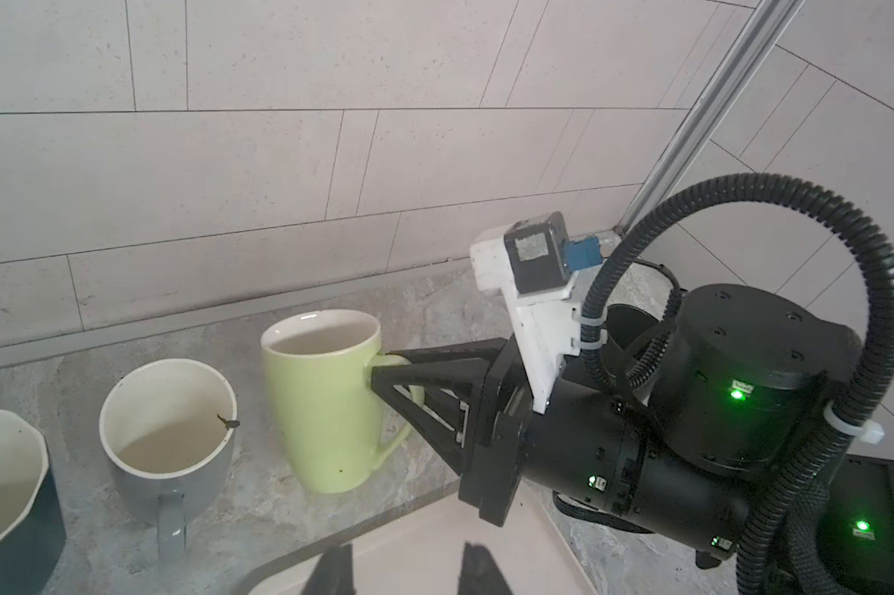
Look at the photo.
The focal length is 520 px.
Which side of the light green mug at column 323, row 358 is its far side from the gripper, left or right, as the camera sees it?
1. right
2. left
2

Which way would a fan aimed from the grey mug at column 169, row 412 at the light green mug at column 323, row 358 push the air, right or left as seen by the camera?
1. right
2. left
1

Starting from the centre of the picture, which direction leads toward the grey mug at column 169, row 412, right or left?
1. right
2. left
2

